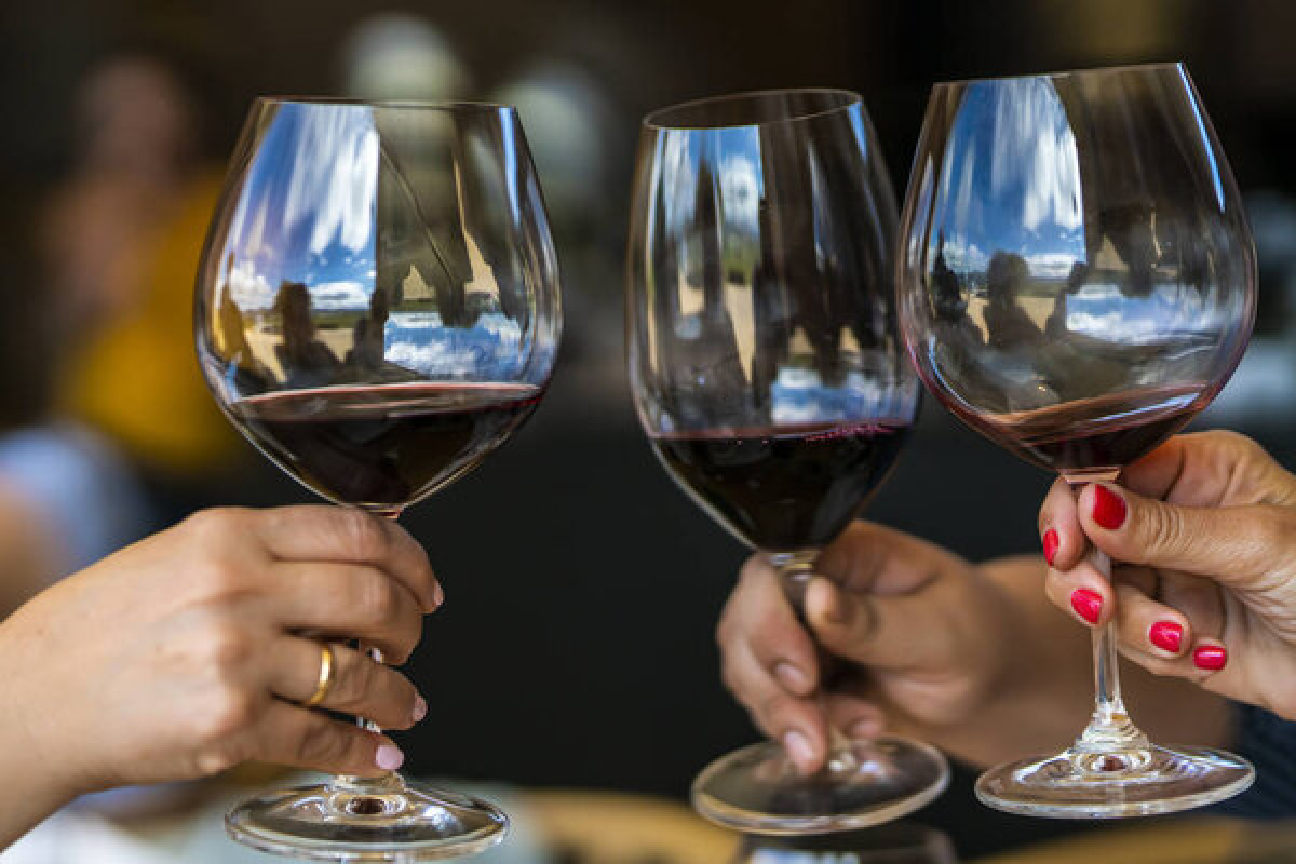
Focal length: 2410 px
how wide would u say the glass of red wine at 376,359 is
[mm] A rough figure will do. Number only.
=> 100
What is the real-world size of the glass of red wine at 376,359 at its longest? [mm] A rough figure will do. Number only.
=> 215
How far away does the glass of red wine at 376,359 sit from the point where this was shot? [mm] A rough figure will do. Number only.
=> 682
